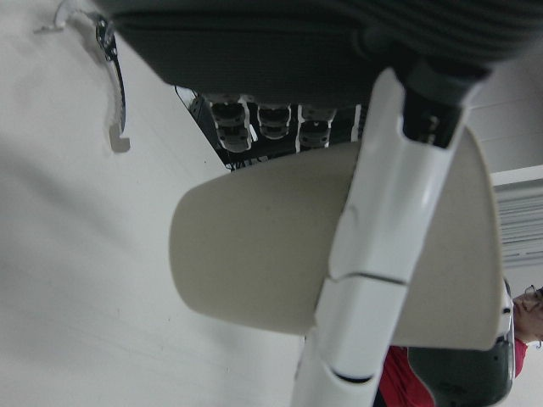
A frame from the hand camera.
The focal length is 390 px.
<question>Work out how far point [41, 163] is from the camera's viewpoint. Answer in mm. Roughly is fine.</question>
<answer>345</answer>
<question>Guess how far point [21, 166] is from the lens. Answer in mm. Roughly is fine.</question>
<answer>325</answer>
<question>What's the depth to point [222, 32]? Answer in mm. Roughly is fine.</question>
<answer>77</answer>
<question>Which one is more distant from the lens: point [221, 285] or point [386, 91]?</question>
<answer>point [221, 285]</answer>
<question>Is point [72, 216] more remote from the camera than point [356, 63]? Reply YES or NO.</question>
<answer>YES</answer>
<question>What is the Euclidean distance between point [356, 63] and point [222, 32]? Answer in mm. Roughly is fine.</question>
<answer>28</answer>
